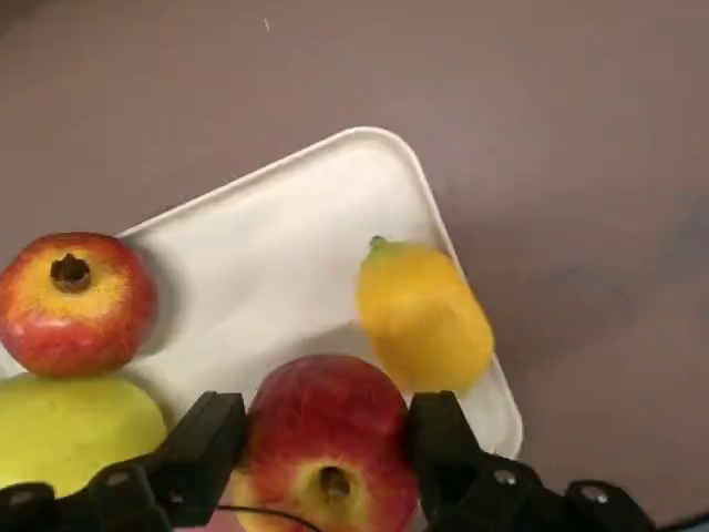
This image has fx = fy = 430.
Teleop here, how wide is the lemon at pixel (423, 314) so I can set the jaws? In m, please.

0.055 m

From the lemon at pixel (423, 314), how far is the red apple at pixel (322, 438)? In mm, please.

88 mm

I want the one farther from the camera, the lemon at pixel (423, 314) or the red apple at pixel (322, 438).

the lemon

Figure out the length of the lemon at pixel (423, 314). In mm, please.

90 mm

